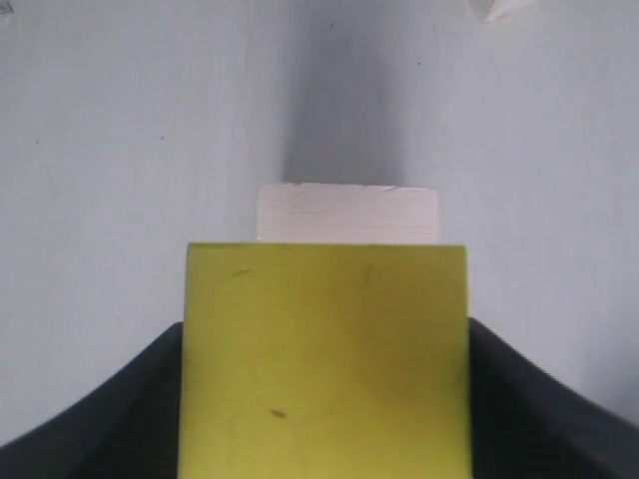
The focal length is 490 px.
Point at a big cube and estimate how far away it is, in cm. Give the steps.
Pixel: (346, 214)
Edge pixels: (256, 212), (438, 214)
Span in the image = sqrt((438 - 256)^2 + (214 - 212)^2) = 182 px
Real span: about 8.2 cm
Depth = focal length * real span / span in the image = 490 * 8.2 / 182 = 22.1 cm
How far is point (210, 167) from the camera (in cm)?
30.7
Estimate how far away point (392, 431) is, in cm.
7.1
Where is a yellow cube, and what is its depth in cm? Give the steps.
Pixel: (324, 359)
Edge pixels: (183, 360), (467, 360)
Span in the image = 467 - 183 = 284 px
Real span: about 5.7 cm
Depth = focal length * real span / span in the image = 490 * 5.7 / 284 = 9.8 cm
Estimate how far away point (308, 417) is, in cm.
7.5
